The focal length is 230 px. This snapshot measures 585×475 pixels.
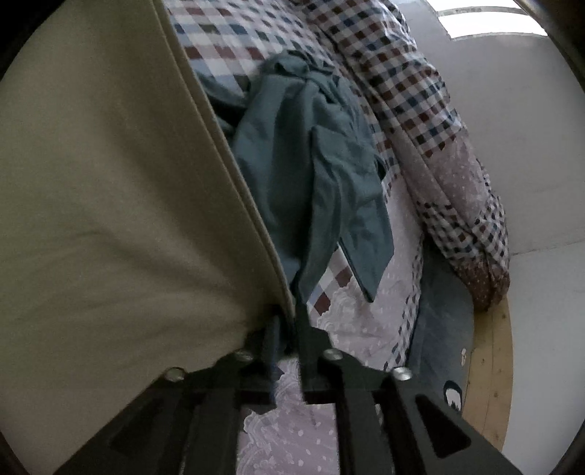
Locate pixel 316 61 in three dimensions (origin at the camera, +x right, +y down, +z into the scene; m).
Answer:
(0.038, -0.265, 0.225)

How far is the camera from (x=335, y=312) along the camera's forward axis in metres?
0.25

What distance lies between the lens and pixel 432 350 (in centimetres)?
44.5

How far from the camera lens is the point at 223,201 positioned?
10.1 centimetres

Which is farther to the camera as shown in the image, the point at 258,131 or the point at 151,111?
the point at 258,131

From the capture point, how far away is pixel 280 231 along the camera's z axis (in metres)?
0.16

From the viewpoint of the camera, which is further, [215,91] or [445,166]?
[445,166]

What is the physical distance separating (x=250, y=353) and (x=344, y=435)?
0.05m

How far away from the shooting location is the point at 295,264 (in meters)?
0.16

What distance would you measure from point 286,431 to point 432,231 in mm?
699

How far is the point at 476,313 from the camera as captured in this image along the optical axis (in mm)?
669

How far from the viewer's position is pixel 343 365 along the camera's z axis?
0.07 m

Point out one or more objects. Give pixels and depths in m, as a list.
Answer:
- dark teal garment [314, 164]: 0.161 m
- beige garment [109, 190]: 0.080 m
- rolled checked quilt [431, 121]: 0.419 m

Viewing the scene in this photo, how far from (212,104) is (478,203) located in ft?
2.33

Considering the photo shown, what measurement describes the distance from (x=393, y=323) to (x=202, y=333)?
387 mm

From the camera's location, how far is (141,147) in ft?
0.28

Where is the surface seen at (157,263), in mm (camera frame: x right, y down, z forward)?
(-66, 5, 100)

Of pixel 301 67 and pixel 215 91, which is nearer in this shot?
pixel 215 91
